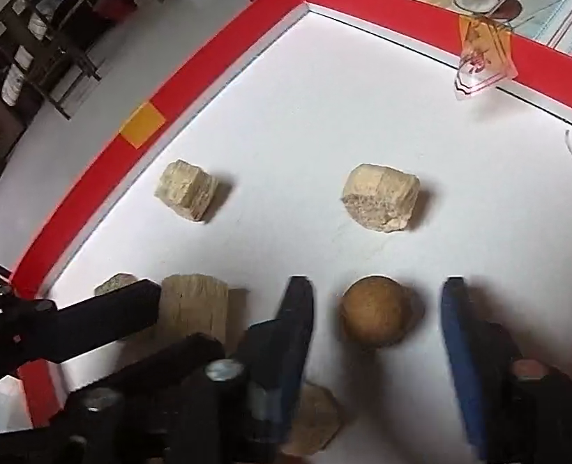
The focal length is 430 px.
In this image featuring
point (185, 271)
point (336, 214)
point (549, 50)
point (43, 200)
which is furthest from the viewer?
point (43, 200)

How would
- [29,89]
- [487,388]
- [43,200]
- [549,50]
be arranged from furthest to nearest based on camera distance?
[29,89]
[43,200]
[549,50]
[487,388]

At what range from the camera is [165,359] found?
4.74 inches

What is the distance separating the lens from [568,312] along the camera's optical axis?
103 millimetres

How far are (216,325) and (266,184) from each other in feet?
0.218

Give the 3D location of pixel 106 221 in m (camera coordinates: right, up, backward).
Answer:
(-0.109, 0.004, -0.243)

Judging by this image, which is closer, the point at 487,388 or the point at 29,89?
the point at 487,388

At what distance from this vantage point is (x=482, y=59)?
127mm

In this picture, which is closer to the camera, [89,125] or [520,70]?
[520,70]

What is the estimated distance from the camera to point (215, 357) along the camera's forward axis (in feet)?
0.429

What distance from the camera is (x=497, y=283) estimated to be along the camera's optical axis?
0.118 metres

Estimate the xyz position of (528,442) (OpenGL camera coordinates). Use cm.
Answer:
(3.9, -3.8, -5.9)

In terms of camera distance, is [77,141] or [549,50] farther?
[77,141]

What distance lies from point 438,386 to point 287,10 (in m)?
0.214

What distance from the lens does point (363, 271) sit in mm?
144

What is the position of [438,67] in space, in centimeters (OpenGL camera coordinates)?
(6.4, 7.0, -16.6)

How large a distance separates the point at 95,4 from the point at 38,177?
1800 mm

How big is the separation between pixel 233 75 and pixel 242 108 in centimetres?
3.2

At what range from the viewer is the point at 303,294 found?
114 mm

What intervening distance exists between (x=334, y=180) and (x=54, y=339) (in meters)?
0.123

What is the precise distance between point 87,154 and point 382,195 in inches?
98.69

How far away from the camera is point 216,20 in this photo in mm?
2238

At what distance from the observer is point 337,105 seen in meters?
0.186
